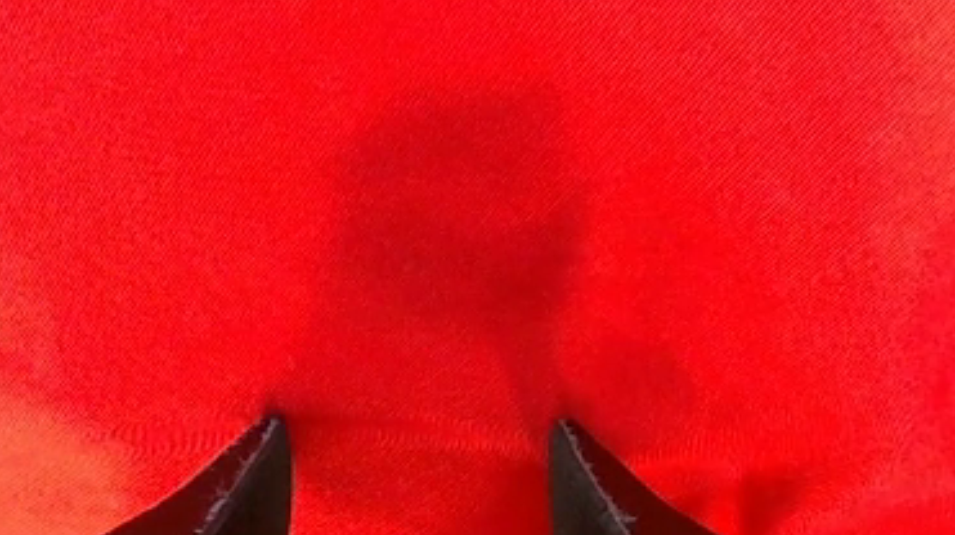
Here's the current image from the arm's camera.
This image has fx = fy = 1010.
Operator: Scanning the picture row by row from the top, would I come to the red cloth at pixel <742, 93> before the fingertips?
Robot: yes
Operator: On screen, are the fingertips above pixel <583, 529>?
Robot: yes
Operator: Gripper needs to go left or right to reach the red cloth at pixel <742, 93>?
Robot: right
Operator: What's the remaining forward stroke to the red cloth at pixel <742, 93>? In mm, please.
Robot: 28 mm
